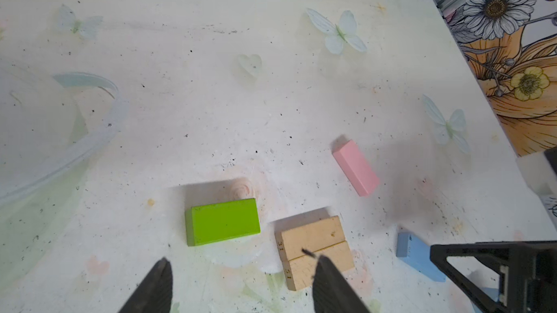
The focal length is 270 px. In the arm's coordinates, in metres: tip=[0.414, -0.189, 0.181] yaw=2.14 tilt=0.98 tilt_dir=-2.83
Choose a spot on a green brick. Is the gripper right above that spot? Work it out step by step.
Green brick: pixel (217, 222)
Going straight down, the gripper lands at: (171, 273)
Error right in the picture ≈ 0.031 m
Error up in the picture ≈ 0.036 m
Picture right, in the arm's axes = (cos(yaw), sin(yaw)) = (cos(2.14), sin(2.14)) = (-0.539, 0.842)
Picture up, in the arm's axes = (-sin(yaw), cos(yaw)) = (-0.842, -0.539)
Move = error right × picture right + error up × picture up = 0.031 × (-0.539, 0.842) + 0.036 × (-0.842, -0.539) = (-0.047, 0.007) m
Goal = tip + move = (0.414, -0.189) + (-0.047, 0.007) = (0.367, -0.182) m
Distance to move = √((-0.047)² + 0.007²) = 0.048 m
Lined up (within 0.02 m)? 0.048 ≥ 0.02, so no
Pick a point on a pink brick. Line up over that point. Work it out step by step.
Pink brick: pixel (347, 154)
Going straight down, the gripper lands at: (171, 273)
Error right in the picture ≈ 0.198 m
Error up in the picture ≈ 0.118 m
Picture right, in the arm's axes = (cos(yaw), sin(yaw)) = (cos(2.14), sin(2.14)) = (-0.539, 0.842)
Picture up, in the arm's axes = (-sin(yaw), cos(yaw)) = (-0.842, -0.539)
Move = error right × picture right + error up × picture up = 0.198 × (-0.539, 0.842) + 0.118 × (-0.842, -0.539) = (-0.206, 0.103) m
Goal = tip + move = (0.414, -0.189) + (-0.206, 0.103) = (0.208, -0.086) m
Distance to move = √((-0.206)² + 0.103²) = 0.230 m
Already lined up (within 0.02 m)? 0.230 ≥ 0.02, so no
